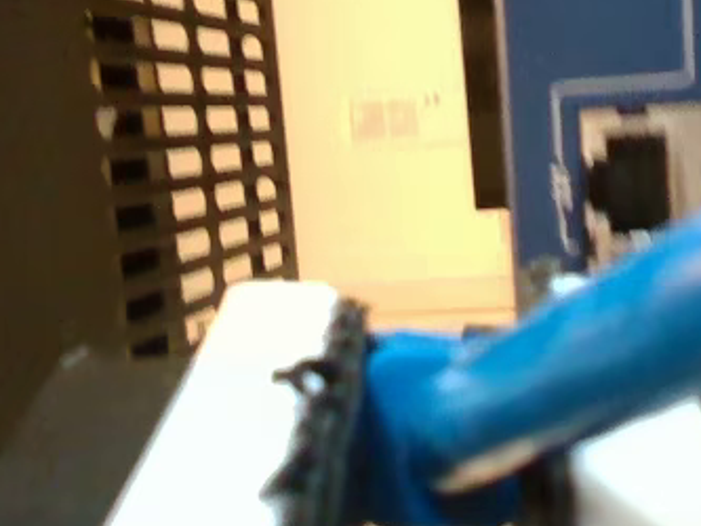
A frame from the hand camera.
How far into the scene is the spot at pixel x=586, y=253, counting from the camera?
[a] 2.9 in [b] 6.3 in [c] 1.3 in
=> [b] 6.3 in
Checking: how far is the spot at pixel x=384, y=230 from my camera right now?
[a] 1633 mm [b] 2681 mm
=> [b] 2681 mm
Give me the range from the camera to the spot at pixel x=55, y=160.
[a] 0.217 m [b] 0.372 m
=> [b] 0.372 m
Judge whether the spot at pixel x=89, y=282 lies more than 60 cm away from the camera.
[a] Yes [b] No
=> [b] No
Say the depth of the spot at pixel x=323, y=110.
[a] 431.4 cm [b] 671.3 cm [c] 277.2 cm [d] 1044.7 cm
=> [c] 277.2 cm
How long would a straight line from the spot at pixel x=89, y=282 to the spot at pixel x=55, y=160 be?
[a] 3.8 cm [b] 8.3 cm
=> [a] 3.8 cm
